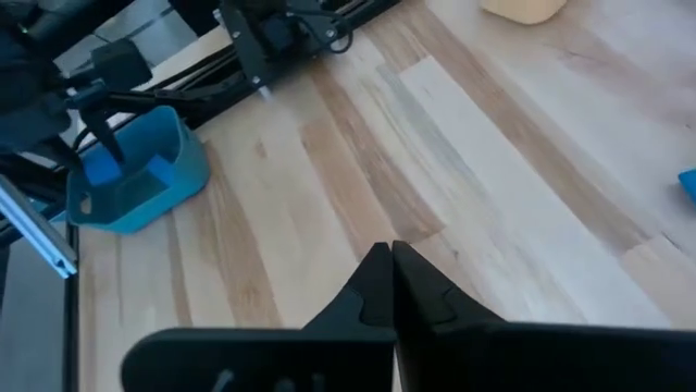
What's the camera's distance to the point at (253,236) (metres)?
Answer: 0.370
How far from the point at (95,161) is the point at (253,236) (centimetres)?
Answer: 22.6
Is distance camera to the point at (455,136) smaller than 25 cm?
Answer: no
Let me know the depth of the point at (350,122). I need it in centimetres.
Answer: 39.2
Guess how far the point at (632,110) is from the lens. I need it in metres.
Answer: 0.299
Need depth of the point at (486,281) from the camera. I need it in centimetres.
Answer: 28.1
